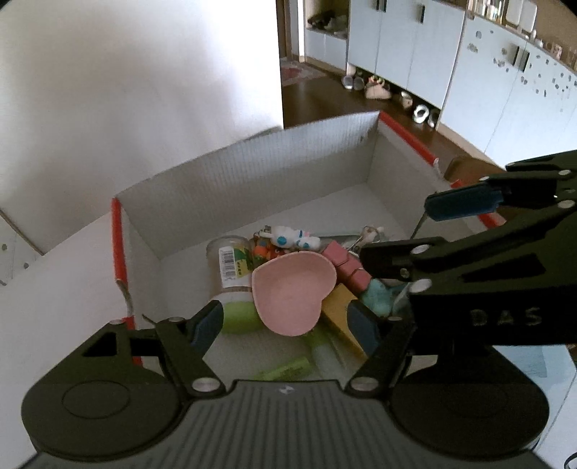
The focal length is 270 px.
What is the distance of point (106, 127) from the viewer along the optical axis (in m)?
0.70

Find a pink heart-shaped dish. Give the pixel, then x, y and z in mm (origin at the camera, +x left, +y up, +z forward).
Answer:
[292, 296], at (-5, -43, 201)

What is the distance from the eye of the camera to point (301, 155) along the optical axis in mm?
248

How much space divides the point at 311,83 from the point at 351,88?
0.34m

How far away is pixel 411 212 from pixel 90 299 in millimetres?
370

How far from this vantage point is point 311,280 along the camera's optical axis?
207 mm

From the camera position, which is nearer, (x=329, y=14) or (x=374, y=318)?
(x=374, y=318)

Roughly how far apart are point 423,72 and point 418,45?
0.20m

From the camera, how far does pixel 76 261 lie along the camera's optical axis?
0.28m

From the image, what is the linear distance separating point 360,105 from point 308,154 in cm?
186.3

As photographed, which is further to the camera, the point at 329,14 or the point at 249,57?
the point at 329,14

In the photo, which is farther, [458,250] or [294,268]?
[294,268]

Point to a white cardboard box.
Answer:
(252, 180)

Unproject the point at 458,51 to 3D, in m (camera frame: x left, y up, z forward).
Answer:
(-1.028, 1.122, 1.058)

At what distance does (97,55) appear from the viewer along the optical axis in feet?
1.67

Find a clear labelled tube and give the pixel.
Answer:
(231, 263)

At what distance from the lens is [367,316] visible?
0.11 metres

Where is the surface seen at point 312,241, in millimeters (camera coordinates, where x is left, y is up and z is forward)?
(-23, -1, 234)

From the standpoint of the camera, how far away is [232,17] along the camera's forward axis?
2.178 feet

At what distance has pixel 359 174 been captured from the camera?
30.3 cm
